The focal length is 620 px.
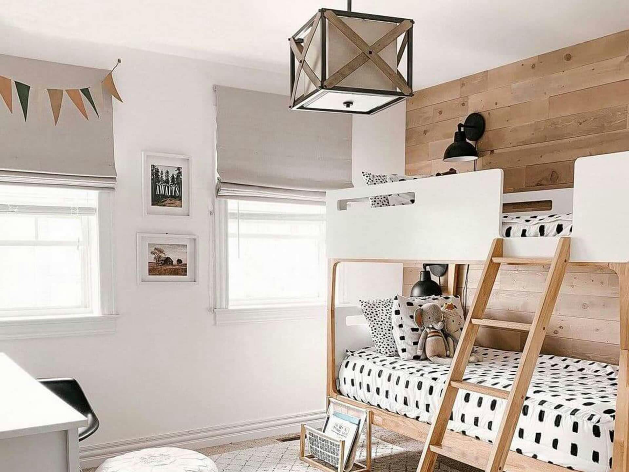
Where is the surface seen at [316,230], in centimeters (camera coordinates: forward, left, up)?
(443, -2, 4)

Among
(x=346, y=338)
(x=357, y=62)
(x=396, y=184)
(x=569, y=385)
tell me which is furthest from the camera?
(x=346, y=338)

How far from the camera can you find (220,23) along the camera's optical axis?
3.23 m

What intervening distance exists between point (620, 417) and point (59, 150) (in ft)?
9.80

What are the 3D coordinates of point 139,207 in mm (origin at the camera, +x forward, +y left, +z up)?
(3691, 1041, 168)

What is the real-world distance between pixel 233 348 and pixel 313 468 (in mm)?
938

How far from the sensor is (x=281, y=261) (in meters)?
4.29

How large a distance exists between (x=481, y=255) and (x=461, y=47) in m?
1.47

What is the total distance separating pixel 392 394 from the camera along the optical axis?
3.26 meters

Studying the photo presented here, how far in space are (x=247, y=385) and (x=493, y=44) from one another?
2588 mm

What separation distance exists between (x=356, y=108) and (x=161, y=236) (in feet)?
5.77

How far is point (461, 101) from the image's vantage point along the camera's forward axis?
4254mm

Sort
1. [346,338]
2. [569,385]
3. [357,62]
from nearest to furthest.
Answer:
1. [357,62]
2. [569,385]
3. [346,338]

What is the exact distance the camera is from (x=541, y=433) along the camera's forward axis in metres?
2.43

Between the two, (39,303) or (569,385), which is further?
(39,303)

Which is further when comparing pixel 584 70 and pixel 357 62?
pixel 584 70

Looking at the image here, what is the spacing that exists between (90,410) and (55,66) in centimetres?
187

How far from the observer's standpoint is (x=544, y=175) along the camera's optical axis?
370cm

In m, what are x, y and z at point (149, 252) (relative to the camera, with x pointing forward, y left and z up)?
(3.72, 0.99, -0.10)

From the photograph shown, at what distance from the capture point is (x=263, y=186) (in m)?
4.06

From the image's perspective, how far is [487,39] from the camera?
3.46 meters

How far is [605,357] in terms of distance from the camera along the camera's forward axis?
3.35m

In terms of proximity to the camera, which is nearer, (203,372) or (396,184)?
(396,184)
